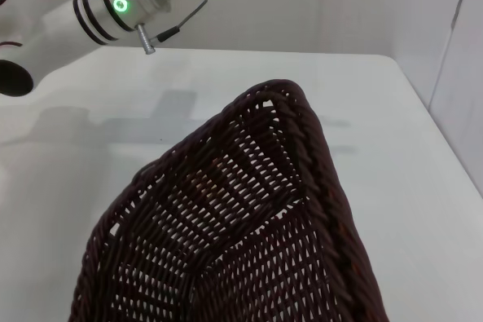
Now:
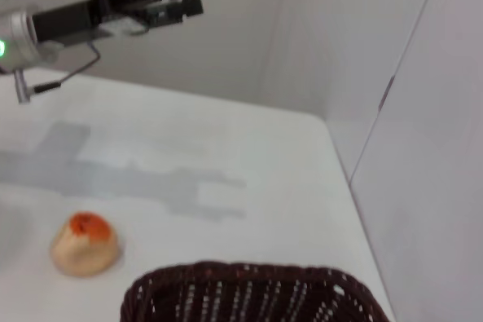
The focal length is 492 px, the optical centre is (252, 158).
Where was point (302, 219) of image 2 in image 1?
[387, 144]
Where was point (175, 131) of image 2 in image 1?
hidden
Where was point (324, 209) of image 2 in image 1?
[407, 134]
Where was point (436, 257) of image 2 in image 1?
out of view
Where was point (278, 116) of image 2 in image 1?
[347, 59]
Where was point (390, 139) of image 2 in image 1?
[468, 52]
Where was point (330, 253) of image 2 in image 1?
[420, 170]
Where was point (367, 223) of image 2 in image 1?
[453, 140]
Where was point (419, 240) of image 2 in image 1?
out of view
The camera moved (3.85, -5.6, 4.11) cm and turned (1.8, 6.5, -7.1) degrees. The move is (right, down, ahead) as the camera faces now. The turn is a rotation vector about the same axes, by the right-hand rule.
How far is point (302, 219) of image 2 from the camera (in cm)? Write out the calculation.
Same point in image 1: (387, 144)
Lens distortion: small
Without the rotation = (387, 144) rotated by (-1.8, -6.5, 7.1) degrees = (328, 173)
Parallax in y = 173 - 219 = -46 px
Pixels from centre = 173 - 158 = 15 px
Depth = (focal length * move down - pixels from centre * move ahead) / parallax = (492 * (-5.6) - 15 * 4.11) / (-46) = (-2755.2 - 61.65) / (-46) = -2816.85 / (-46) = 61.2 cm
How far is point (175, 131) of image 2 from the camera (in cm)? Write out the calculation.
Same point in image 1: hidden, so can't triangulate
Estimated depth ~ 70.7 cm
